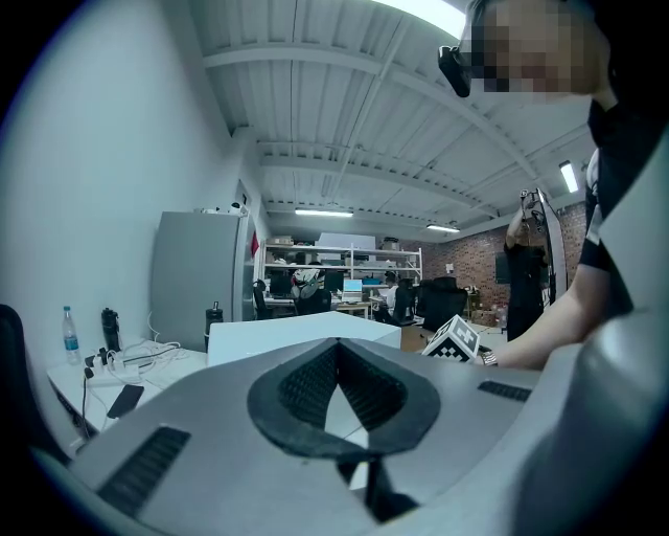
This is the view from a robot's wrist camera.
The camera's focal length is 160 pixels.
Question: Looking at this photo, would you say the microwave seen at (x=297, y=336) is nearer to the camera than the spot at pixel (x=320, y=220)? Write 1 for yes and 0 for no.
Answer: 1

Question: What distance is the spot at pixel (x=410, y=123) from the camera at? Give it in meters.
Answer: Looks like 1.383 meters.

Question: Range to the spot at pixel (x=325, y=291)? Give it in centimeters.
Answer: About 167.1 centimeters.

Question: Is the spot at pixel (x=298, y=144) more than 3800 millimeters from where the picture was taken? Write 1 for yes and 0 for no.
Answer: 0

